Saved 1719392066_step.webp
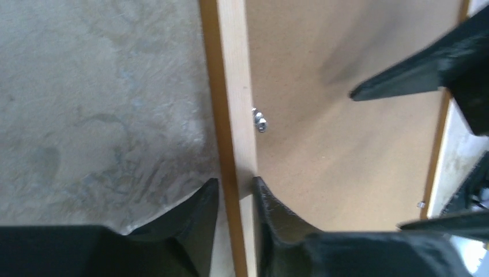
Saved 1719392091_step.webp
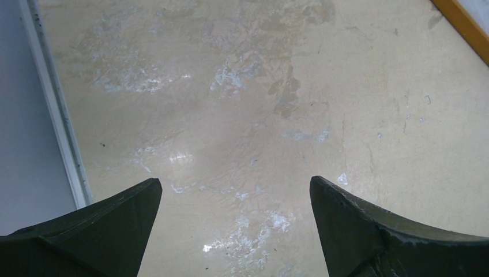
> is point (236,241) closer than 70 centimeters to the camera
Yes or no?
yes
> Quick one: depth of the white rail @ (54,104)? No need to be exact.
32 centimeters
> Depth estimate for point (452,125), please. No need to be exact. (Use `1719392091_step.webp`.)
37 centimeters
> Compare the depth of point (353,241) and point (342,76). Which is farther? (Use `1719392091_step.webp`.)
point (342,76)
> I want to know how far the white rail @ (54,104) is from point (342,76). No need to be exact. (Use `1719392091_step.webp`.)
39 centimeters
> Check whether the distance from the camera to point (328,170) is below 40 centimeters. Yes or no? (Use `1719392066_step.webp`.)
yes
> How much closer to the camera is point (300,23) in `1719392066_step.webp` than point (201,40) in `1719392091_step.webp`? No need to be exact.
17 centimeters
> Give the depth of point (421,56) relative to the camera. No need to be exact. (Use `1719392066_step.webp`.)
13 centimeters
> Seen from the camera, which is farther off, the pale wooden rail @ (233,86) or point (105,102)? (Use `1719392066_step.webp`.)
the pale wooden rail @ (233,86)
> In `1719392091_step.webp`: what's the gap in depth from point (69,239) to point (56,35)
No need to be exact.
24 centimeters
